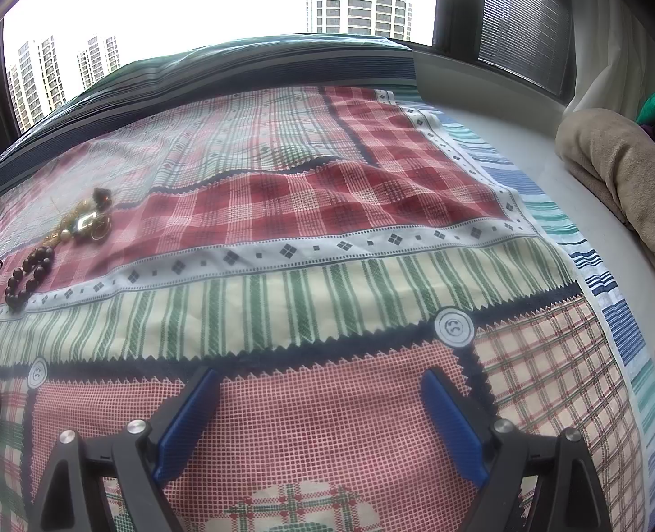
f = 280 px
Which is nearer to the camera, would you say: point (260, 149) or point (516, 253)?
point (516, 253)
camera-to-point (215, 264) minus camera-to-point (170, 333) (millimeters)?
30 mm
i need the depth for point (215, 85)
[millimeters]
398 mm
